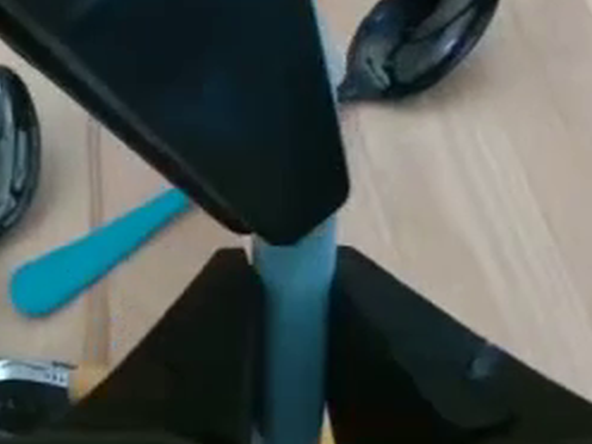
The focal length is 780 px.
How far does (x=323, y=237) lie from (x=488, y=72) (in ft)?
0.663

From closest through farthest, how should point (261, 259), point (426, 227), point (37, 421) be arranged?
1. point (261, 259)
2. point (37, 421)
3. point (426, 227)

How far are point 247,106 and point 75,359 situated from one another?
0.584ft

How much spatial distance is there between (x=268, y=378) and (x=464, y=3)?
200 millimetres

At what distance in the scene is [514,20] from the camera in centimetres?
28.9

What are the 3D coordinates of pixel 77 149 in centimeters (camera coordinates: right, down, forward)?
(-8.0, -2.7, 27.7)

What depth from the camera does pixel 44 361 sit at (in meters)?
0.234

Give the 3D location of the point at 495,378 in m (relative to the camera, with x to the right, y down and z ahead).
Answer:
(0.017, 0.013, 0.072)

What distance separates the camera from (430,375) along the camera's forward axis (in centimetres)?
7.2

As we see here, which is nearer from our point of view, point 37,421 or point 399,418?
point 399,418

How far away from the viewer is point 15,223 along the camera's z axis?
259mm

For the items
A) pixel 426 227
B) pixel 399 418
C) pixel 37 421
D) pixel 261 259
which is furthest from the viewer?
pixel 426 227

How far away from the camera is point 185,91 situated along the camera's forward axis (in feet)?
0.254

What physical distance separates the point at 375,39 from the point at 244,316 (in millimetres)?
208

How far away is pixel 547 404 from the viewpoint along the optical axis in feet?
0.222

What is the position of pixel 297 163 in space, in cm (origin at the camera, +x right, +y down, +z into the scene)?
(0.0, -0.7, 8.6)

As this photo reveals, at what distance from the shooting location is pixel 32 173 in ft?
0.843

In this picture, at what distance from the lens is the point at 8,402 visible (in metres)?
0.216

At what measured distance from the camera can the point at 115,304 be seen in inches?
9.69

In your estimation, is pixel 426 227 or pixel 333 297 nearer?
pixel 333 297

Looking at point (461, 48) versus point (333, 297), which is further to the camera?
point (461, 48)

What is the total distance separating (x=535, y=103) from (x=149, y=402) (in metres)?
0.232
